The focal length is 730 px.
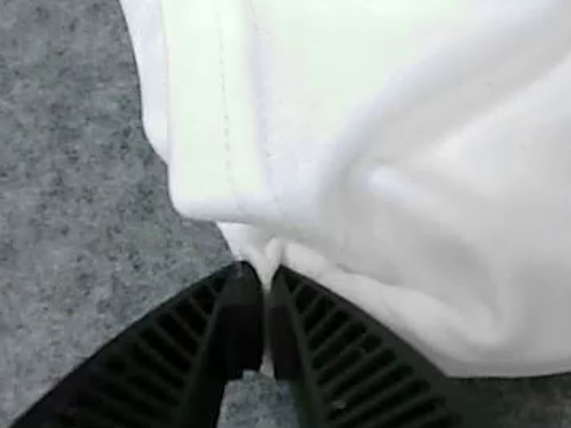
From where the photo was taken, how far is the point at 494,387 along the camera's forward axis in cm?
13.2

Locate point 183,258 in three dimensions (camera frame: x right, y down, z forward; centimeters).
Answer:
(-1.9, 0.8, 13.9)

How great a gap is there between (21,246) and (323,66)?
0.067 meters

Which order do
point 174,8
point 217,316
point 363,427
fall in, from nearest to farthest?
1. point 363,427
2. point 217,316
3. point 174,8

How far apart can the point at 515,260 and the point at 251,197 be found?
0.045 meters

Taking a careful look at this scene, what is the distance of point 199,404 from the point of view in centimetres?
9.9

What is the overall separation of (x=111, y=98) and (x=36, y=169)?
20 mm

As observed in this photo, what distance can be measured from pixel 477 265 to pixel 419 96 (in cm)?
3.0

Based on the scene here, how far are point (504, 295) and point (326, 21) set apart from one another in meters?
0.056

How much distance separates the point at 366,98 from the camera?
0.404 ft

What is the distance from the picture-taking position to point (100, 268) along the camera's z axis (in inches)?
5.52

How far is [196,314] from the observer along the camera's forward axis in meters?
0.114

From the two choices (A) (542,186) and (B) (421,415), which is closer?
(B) (421,415)

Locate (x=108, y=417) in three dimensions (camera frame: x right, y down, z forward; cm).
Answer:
(-2.1, 2.4, 9.0)

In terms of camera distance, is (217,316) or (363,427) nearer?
(363,427)

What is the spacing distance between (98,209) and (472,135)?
0.071 metres

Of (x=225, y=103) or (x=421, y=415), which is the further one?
(x=225, y=103)

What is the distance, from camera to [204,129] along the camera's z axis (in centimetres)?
12.7

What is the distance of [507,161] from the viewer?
12.1cm

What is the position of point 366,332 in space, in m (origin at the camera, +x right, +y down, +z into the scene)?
(0.011, 0.017, 0.105)

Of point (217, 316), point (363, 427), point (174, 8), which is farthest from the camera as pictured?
point (174, 8)

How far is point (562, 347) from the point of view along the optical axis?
0.123m

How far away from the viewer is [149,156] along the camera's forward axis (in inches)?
5.51
